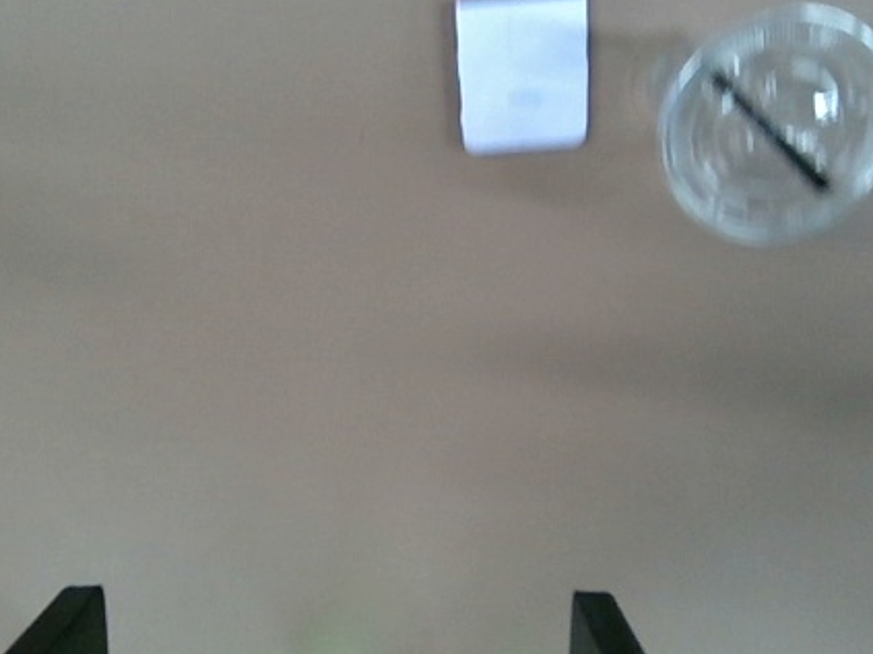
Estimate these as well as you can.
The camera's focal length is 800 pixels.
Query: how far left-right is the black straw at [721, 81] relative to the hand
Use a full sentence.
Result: Lining my fingers up with the black straw at [721, 81] takes a sideways move of 14.9 centimeters right.
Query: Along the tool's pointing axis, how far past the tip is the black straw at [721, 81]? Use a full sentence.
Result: Measured along the approach axis, the fingertips are short of the black straw at [721, 81] by 18.9 centimeters.
